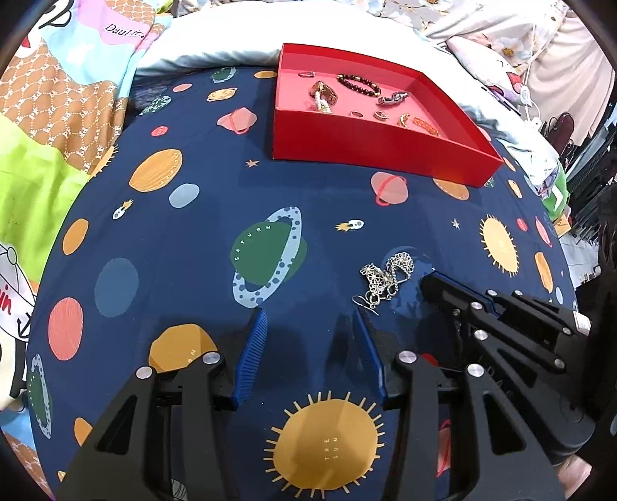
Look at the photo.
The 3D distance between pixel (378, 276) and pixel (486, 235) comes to 14.1 cm.
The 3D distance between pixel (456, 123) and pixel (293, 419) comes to 36.7 cm.
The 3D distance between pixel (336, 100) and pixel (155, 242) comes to 24.8 cm.
